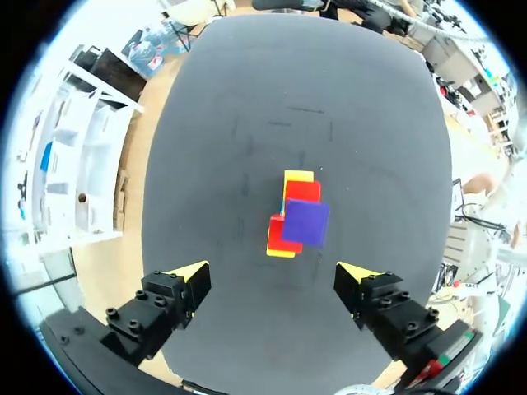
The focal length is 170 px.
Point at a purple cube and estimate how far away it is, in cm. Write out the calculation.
Location: (306, 217)
Opposite edges: (284, 220), (326, 225)
Size in pixels = √((326 - 284)² + (225 - 220)²) = 42 px
True size ≈ 3.0 cm
Depth = focal length × true size / size in pixels = 170 × 3.0 / 42 = 12.1 cm
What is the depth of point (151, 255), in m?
0.283
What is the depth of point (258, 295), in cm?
27.0
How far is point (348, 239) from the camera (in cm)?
26.0
